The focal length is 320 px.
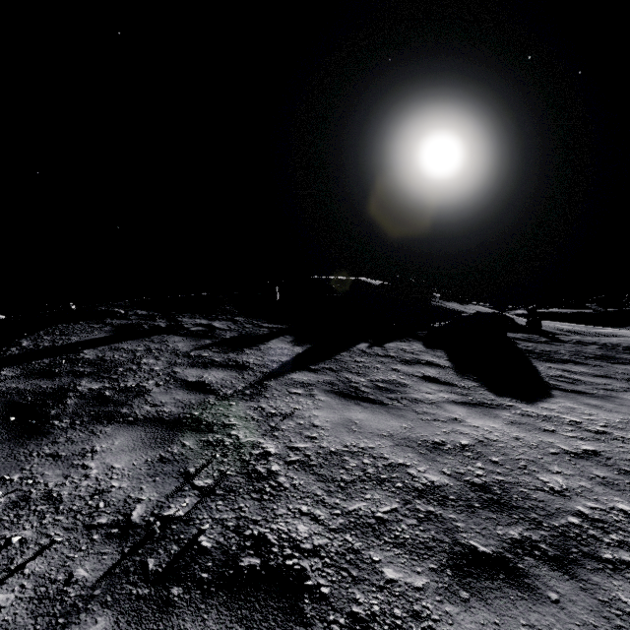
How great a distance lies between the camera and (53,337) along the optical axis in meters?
6.62

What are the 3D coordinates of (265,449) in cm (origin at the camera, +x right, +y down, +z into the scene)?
(-50, 135, 317)

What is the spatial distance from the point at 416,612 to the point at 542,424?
3.38 meters

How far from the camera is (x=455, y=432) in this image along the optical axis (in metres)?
3.65

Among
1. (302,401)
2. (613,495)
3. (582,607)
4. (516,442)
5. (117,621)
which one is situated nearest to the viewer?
(117,621)

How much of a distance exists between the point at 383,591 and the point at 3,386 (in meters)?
5.32

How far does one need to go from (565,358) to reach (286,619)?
9.56 metres

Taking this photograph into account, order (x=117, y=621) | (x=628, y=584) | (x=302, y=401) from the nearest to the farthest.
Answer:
(x=117, y=621), (x=628, y=584), (x=302, y=401)

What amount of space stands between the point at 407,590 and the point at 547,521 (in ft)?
4.32

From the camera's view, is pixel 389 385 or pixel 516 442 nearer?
pixel 516 442

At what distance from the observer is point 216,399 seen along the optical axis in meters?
4.40

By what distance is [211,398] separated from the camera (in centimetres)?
442

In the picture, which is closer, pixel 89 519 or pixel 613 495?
pixel 89 519

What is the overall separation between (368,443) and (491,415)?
205 centimetres

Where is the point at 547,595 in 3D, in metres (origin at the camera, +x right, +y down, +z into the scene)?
(1.31, 1.57, 1.77)

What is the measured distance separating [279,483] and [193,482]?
712 mm

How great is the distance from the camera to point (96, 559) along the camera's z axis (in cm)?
189

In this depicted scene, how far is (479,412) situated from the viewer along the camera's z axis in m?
4.38

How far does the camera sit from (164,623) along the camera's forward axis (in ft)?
5.14

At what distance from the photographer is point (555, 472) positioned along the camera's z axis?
2934mm

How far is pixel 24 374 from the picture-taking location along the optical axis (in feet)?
15.5

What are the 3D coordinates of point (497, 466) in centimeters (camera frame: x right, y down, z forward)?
(174, 144, 300)

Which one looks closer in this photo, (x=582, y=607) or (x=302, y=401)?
(x=582, y=607)
